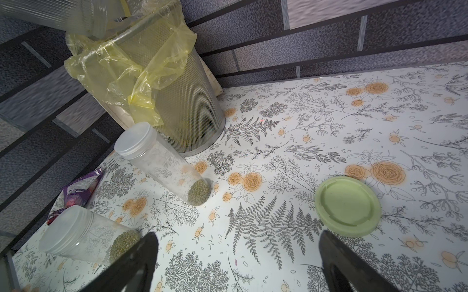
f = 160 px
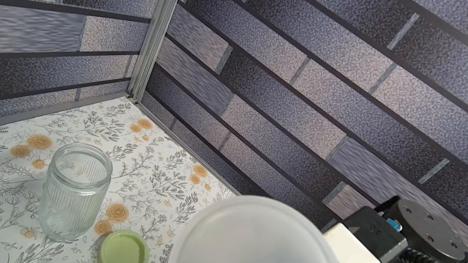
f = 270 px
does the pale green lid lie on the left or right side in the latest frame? left
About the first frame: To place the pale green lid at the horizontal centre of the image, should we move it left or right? left
